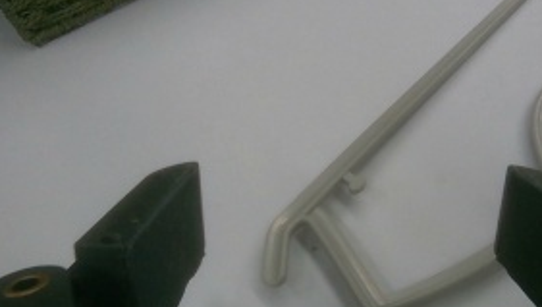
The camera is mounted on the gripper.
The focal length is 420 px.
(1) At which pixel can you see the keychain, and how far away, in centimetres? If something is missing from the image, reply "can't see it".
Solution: can't see it
(2) Is a white table visible? Answer yes or no.
Solution: yes
